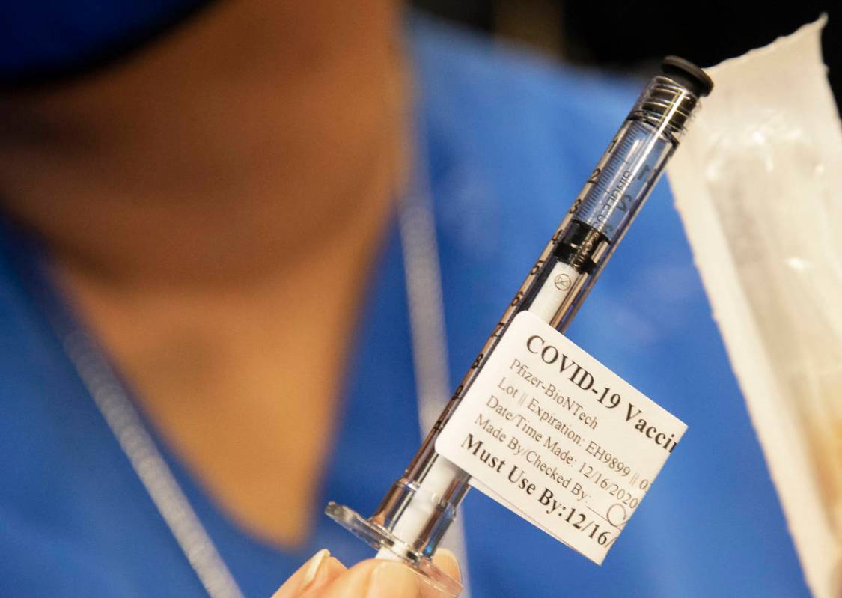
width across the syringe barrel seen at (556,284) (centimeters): 0.9
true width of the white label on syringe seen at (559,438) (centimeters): 3.1
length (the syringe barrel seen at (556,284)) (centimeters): 8.5
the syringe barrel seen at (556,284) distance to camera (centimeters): 16.9
